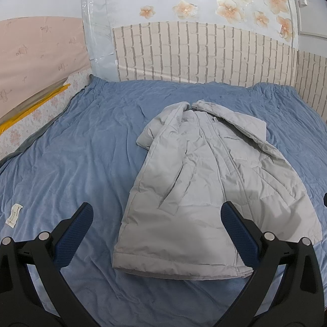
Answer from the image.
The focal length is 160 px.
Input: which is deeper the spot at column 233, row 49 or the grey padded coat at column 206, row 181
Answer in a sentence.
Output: Between the spot at column 233, row 49 and the grey padded coat at column 206, row 181, the one lying at greater depth is the spot at column 233, row 49.
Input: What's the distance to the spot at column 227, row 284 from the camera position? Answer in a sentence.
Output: The camera sees the spot at column 227, row 284 at a depth of 23.8 cm.
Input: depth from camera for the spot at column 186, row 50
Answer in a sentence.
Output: The spot at column 186, row 50 has a depth from the camera of 119.5 cm.
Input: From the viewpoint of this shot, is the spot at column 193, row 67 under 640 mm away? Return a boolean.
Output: False
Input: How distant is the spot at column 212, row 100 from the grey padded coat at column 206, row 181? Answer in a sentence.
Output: The distance separating the grey padded coat at column 206, row 181 and the spot at column 212, row 100 is roughly 78.5 cm.
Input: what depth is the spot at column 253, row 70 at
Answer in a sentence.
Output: The spot at column 253, row 70 has a depth from the camera of 119.6 cm.
